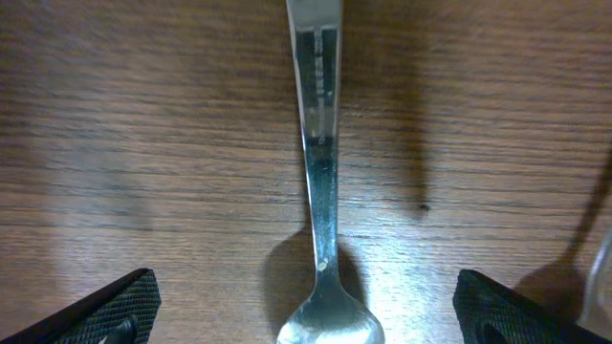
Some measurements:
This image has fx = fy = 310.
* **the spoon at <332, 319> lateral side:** right
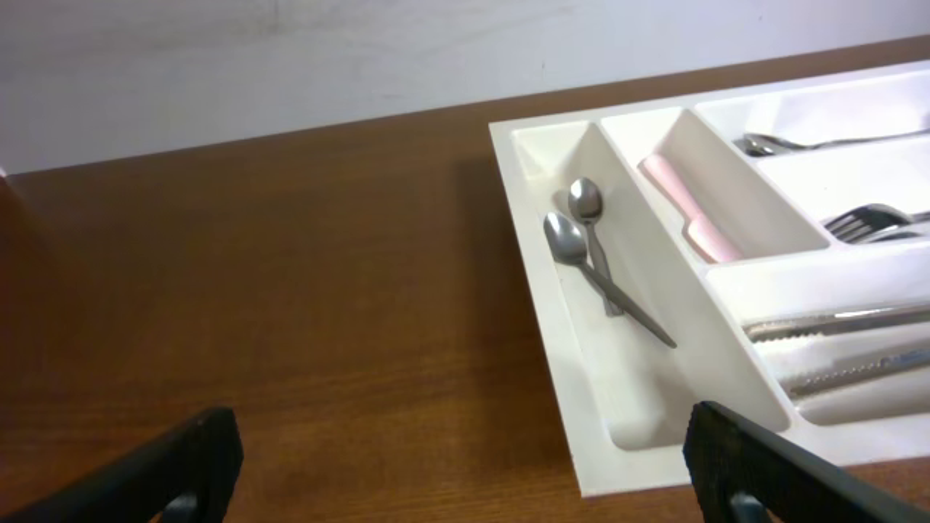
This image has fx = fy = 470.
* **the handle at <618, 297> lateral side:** right
